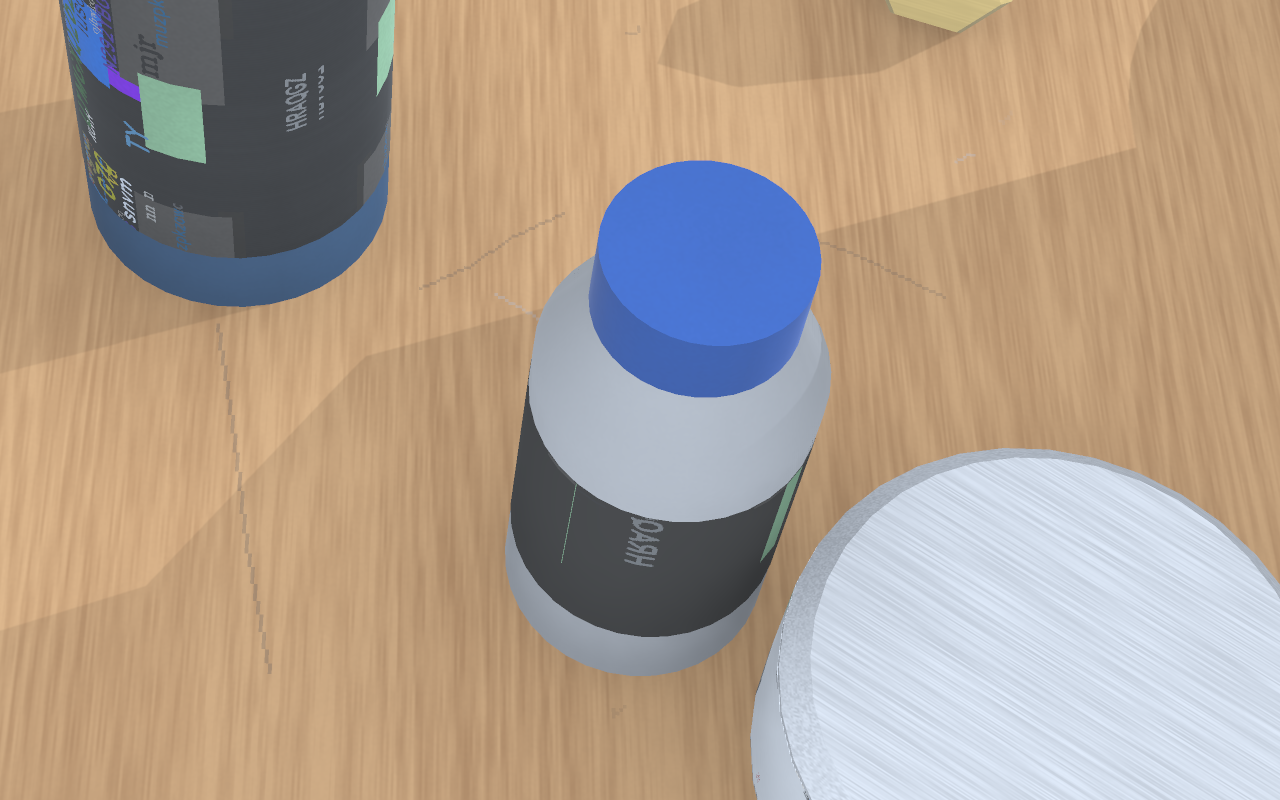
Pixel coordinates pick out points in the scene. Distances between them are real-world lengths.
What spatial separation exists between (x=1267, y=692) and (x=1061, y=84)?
148 millimetres

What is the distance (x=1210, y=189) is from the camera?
43.3cm

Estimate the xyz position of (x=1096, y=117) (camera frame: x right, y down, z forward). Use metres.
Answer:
(0.088, -0.055, 0.439)

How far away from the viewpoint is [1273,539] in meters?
0.394

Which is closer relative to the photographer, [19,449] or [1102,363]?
[19,449]

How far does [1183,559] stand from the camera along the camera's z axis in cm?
34.9

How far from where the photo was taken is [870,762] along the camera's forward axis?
1.068ft

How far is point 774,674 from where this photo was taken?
0.339 m

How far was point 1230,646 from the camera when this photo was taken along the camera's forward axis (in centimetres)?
34.2

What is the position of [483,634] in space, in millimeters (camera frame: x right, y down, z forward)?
(-25, 38, 367)

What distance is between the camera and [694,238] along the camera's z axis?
30.3 centimetres

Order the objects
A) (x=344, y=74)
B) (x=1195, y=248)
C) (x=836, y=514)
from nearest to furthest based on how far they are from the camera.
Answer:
(x=344, y=74) → (x=836, y=514) → (x=1195, y=248)

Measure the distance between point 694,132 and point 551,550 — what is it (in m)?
0.112

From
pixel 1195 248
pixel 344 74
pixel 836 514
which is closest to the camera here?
pixel 344 74

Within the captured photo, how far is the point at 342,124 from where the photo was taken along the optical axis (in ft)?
1.193

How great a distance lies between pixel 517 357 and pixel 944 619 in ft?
0.316

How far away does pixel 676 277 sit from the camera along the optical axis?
0.981ft

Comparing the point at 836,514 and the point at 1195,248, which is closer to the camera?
the point at 836,514

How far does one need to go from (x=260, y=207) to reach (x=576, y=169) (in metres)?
0.070

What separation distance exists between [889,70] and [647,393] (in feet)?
0.505

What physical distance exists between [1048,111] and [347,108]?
0.147 meters

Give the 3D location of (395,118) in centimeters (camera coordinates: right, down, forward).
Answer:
(-4.5, -5.2, 41.9)
